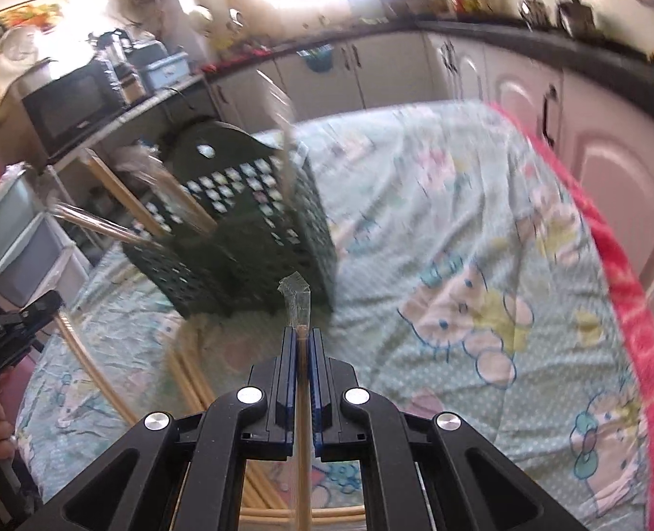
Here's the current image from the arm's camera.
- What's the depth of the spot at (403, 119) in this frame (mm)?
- Looks like 501 millimetres.
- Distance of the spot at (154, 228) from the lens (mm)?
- 245 millimetres.
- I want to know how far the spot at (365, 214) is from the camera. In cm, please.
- It's roughly 33 centimetres from the lens.
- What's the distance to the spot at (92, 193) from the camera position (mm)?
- Roughly 951 millimetres from the viewpoint.
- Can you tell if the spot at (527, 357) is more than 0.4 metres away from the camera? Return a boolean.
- False
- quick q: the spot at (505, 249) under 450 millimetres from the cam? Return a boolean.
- True
